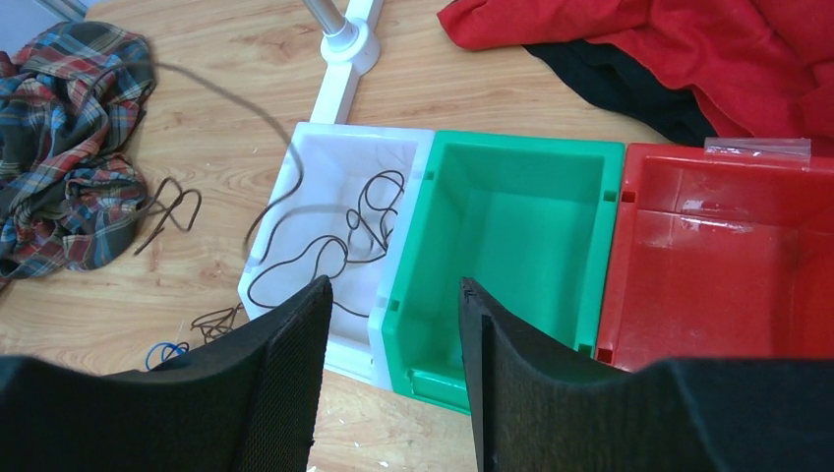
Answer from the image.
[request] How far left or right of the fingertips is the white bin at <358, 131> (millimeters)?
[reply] From here, 36 mm to the left.
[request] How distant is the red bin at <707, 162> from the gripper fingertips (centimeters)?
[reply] Estimated at 19.3 cm.
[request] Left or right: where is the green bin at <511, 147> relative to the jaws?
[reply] Right for the green bin at <511, 147>.
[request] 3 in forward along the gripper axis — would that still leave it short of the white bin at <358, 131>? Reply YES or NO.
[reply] YES
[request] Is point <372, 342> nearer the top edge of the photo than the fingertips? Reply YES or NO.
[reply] NO.
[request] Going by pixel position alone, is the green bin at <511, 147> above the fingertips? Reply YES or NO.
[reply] YES.
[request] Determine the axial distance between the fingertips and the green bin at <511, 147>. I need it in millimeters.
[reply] 135 mm in the pointing direction.
